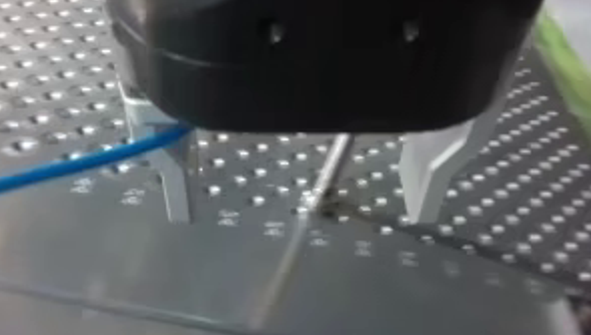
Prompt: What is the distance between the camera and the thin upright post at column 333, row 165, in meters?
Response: Approx. 0.261 m

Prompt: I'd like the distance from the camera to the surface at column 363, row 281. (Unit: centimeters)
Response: Approx. 24.6 cm

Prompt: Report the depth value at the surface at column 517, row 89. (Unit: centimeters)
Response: Approx. 44.4 cm

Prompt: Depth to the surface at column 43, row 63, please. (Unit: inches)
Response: Approx. 11.6 in

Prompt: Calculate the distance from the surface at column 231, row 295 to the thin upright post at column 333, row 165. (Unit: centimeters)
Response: Approx. 7.5 cm

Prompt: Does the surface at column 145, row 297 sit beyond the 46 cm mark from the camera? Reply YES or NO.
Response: NO

